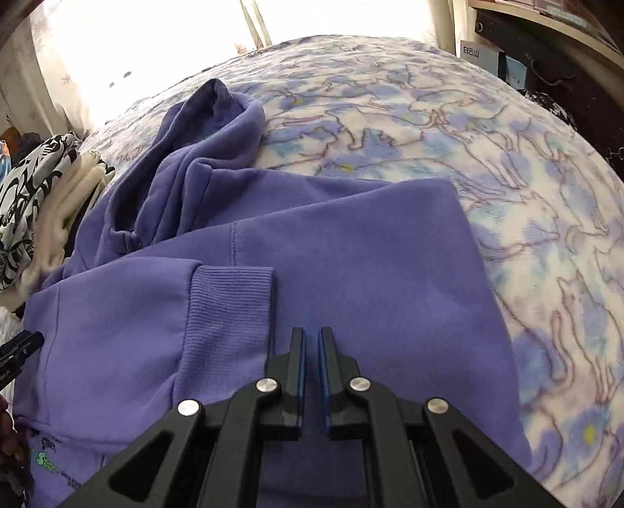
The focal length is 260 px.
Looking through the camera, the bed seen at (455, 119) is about 23.8 cm away.
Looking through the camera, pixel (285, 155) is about 24.0 cm away.
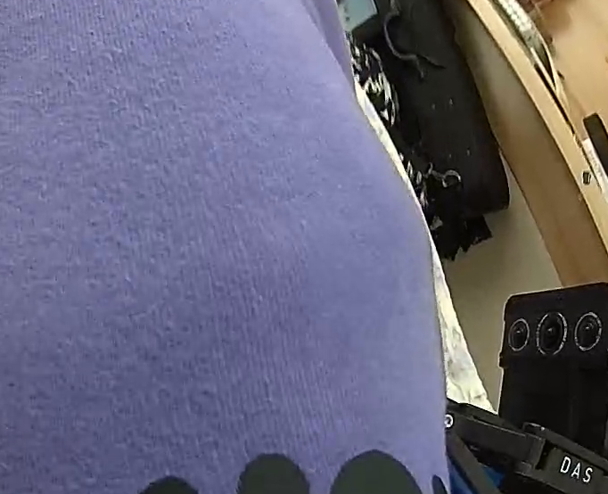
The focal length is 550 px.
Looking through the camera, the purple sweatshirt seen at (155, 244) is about 7.6 cm away.
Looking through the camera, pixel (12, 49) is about 8.6 cm away.
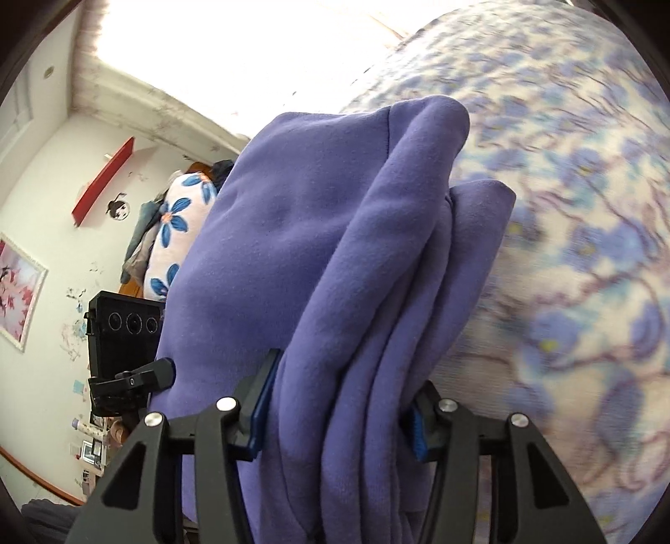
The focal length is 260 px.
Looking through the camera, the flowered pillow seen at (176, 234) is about 85.6 cm away.
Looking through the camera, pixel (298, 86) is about 104.8 cm away.
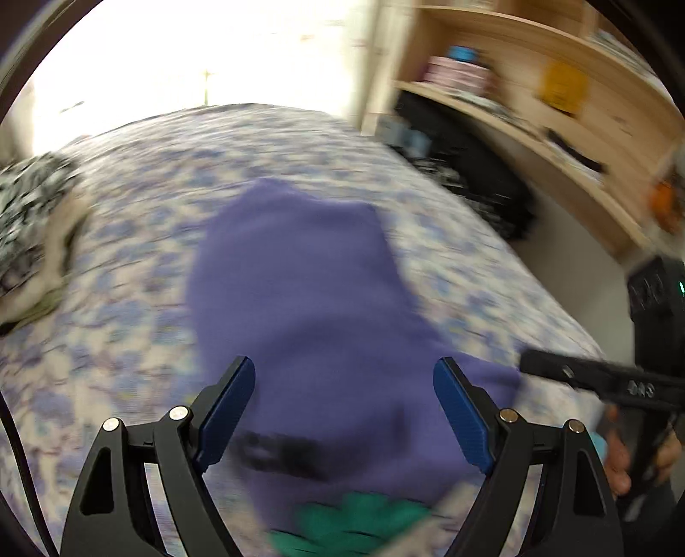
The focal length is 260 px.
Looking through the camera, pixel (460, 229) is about 49.3 cm away.
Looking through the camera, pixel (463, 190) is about 84.4 cm away.
